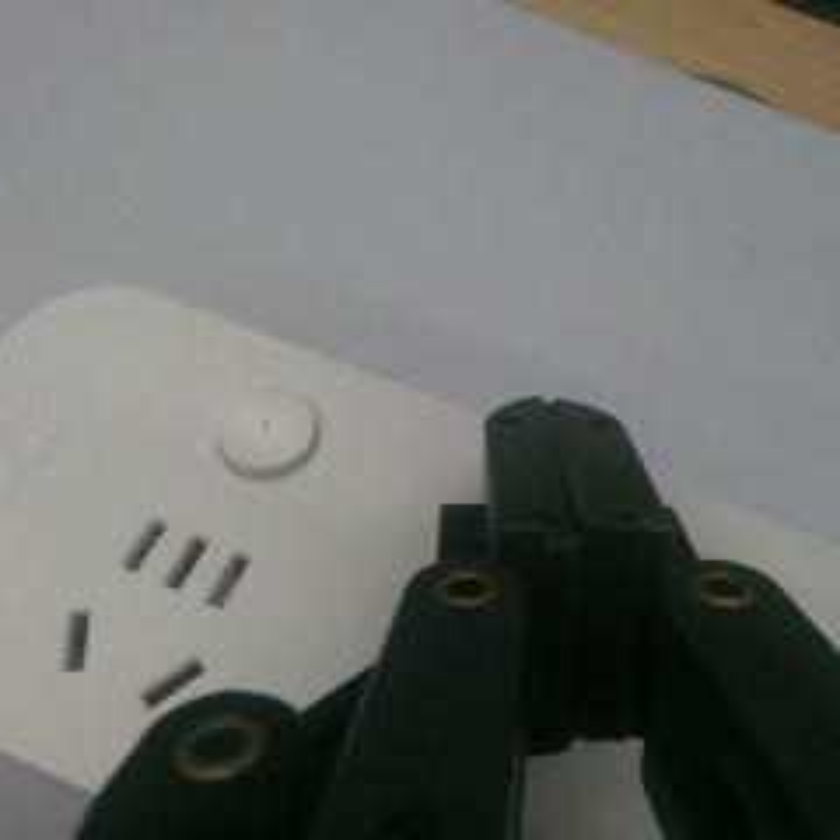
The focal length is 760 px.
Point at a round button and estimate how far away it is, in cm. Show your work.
Location: (267, 425)
Opposite edges: (218, 434), (316, 434)
Size in the image = 316 - 218 = 98 px
Actual size ≈ 1.4 cm
Distance = focal length * actual size / size in the image = 760 * 1.4 / 98 = 10.9 cm
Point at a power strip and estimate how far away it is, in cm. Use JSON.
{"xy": [134, 540], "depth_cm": 10.2}
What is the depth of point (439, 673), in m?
0.060
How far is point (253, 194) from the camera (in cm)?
18.2
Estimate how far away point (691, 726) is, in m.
0.065
